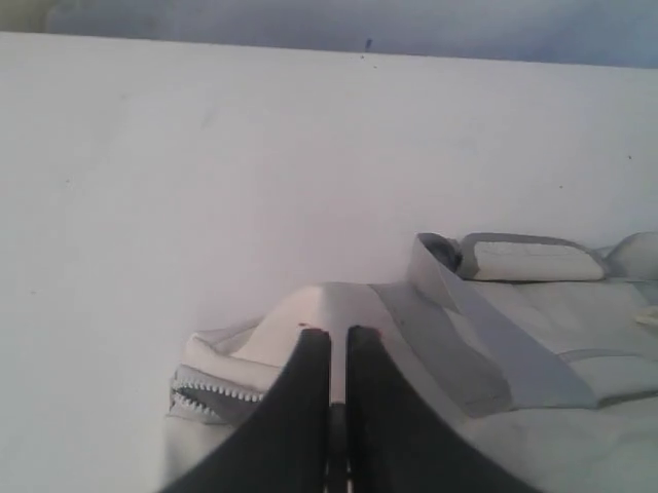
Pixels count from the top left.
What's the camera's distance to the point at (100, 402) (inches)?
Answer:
11.2 inches
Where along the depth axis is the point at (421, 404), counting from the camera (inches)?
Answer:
3.3 inches
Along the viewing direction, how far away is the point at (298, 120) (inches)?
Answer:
16.2 inches
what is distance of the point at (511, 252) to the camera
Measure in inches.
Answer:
14.2 inches
